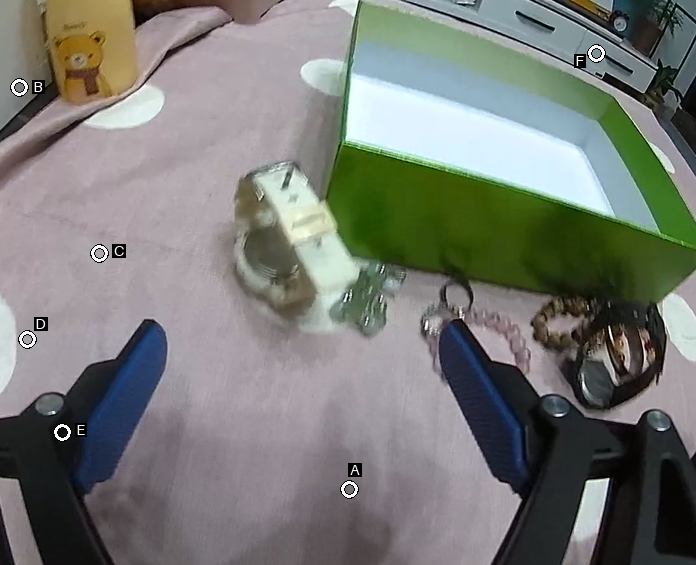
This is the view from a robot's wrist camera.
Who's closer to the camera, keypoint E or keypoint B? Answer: Pretty sure it's keypoint E.
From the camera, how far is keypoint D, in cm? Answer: Keypoint D sits about 14.6cm away.
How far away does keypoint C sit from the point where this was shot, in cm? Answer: That's 18.1cm.
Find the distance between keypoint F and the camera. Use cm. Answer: About 159.1cm.
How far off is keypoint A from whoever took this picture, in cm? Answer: 15.6cm.
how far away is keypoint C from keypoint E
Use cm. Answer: The distance is about 14.7cm.
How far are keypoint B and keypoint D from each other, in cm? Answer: approx 21.0cm
